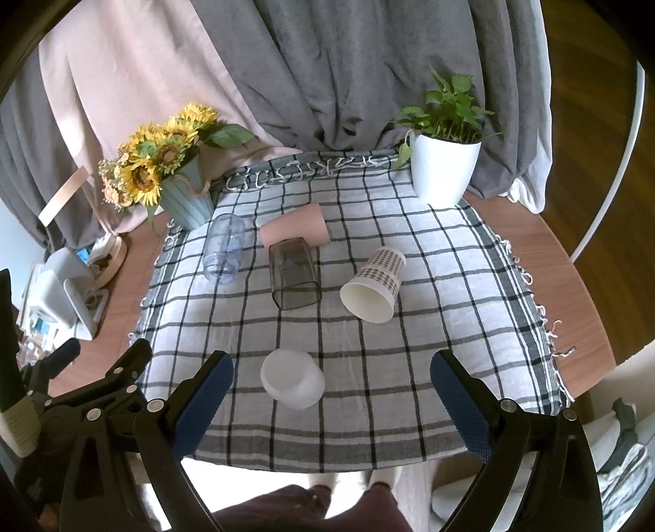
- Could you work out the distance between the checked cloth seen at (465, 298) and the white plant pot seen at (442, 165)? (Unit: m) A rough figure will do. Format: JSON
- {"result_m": 0.24}
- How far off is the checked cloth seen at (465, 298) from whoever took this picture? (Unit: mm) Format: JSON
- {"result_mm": 347}
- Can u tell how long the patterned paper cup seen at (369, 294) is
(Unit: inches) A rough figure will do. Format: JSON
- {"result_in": 4}
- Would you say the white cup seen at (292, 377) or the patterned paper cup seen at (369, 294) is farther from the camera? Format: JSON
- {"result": "patterned paper cup"}
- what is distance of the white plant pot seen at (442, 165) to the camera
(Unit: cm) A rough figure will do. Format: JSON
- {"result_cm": 39}
